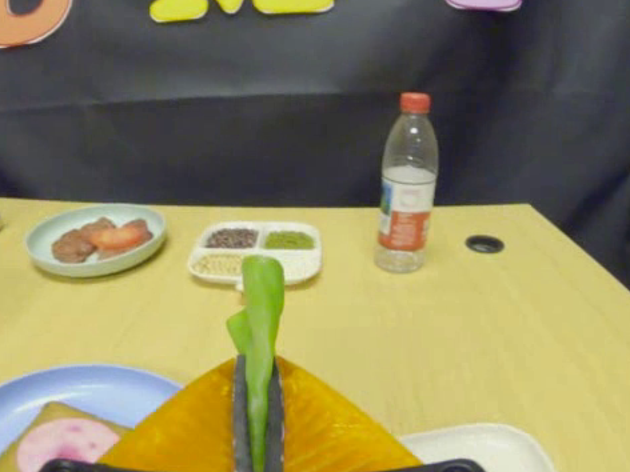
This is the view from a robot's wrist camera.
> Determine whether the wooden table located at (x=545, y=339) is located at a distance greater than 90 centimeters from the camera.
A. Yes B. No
B
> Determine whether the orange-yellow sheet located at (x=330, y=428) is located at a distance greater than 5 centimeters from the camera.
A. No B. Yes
B
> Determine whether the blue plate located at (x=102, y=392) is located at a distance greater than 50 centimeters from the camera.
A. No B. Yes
A
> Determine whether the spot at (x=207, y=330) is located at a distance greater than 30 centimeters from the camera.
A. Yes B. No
A
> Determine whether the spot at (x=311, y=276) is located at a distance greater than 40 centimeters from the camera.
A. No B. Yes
B
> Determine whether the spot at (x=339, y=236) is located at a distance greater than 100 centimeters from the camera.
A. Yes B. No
B
